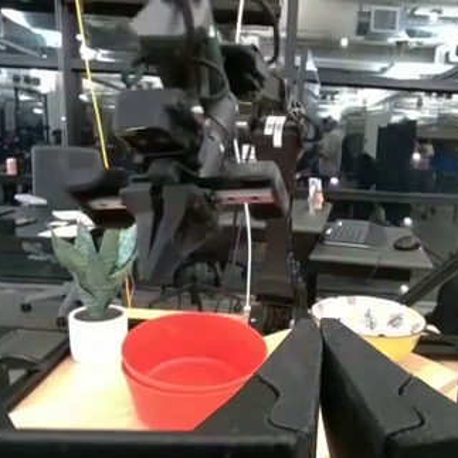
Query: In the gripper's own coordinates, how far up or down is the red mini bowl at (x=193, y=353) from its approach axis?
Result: 7.1 inches down
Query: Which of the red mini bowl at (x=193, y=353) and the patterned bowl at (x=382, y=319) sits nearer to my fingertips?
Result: the red mini bowl
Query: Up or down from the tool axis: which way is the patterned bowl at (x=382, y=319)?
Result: down
